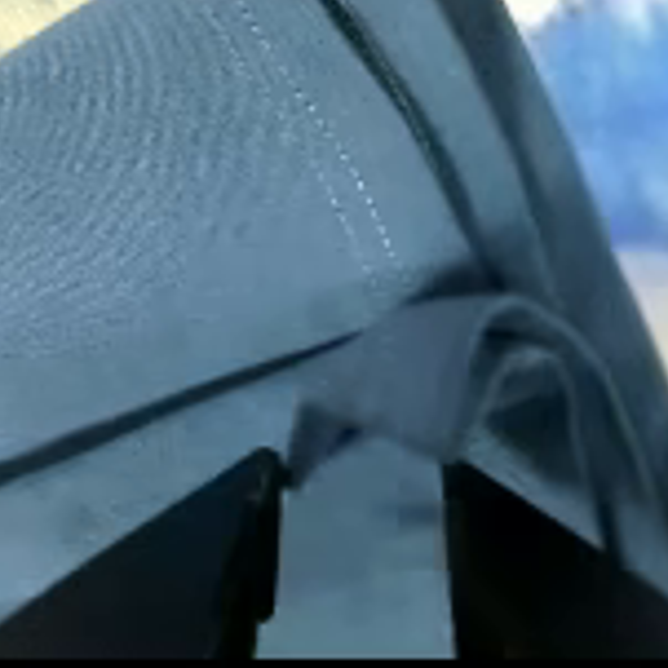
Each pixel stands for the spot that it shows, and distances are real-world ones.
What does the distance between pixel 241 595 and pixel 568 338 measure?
0.075m

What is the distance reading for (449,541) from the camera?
154 millimetres

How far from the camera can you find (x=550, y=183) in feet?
0.558

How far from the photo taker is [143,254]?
19.7 cm

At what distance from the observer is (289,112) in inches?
6.86

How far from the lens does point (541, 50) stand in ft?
0.550

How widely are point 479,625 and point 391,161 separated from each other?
0.079 m

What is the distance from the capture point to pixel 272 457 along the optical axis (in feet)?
0.523

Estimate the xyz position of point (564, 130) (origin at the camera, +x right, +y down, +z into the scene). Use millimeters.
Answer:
(38, -34, 169)

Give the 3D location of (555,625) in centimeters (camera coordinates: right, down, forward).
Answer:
(2.3, 3.1, 10.6)

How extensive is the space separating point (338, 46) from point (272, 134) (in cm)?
2.0

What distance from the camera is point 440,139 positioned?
0.560ft

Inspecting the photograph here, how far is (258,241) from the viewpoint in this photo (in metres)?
0.188

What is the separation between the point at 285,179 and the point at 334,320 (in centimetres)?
2.9

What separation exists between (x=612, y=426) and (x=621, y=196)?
41 mm

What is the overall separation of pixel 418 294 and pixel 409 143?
2.8 cm

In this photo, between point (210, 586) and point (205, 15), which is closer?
point (210, 586)

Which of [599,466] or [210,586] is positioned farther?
[599,466]

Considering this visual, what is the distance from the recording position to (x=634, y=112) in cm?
16.6

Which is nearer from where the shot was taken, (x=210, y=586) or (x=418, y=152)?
(x=210, y=586)

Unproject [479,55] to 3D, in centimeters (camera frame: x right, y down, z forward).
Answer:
(2.4, -4.5, 16.5)
